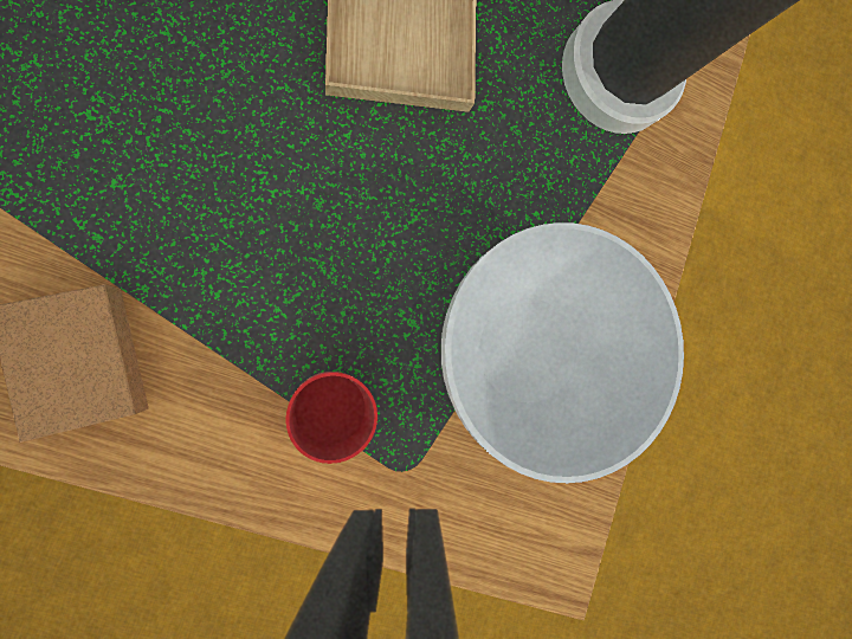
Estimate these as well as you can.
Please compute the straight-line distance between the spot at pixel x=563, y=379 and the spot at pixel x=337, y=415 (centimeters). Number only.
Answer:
15.3
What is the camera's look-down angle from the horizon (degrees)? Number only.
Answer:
77
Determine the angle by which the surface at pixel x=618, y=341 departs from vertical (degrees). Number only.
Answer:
39
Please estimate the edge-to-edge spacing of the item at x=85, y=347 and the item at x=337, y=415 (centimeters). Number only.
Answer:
8.1
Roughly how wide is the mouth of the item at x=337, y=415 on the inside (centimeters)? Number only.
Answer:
4.6
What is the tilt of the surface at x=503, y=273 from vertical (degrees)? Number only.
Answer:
41
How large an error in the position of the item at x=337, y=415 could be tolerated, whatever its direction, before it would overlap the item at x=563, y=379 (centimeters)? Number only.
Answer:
4.1
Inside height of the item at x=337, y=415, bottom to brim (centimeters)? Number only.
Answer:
3.9
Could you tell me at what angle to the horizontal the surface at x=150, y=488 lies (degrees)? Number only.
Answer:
0
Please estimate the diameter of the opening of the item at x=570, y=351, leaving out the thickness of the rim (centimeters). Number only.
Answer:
14.0
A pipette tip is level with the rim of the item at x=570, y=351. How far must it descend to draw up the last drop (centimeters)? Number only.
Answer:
5.8
